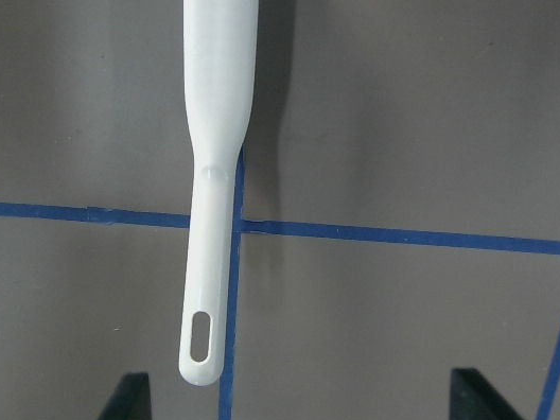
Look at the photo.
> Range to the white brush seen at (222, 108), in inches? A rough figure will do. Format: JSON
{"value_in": 10}
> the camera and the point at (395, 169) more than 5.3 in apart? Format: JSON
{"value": true}
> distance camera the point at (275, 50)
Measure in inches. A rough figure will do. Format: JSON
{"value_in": 12}
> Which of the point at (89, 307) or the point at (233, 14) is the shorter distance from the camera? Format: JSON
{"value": "point at (233, 14)"}
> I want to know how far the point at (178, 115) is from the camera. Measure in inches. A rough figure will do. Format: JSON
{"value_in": 13}
